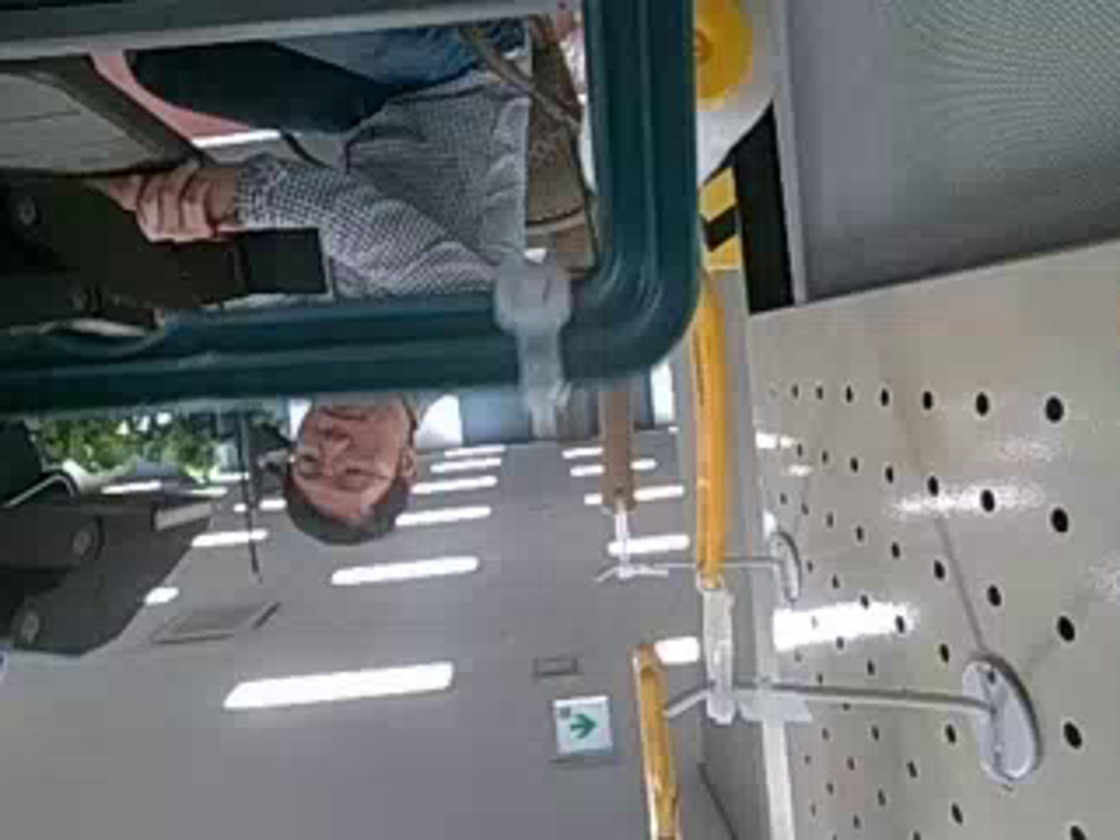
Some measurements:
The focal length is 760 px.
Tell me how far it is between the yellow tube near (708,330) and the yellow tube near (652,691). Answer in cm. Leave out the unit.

23.5

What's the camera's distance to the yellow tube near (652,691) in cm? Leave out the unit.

38.5

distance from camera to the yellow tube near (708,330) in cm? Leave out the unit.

21.5

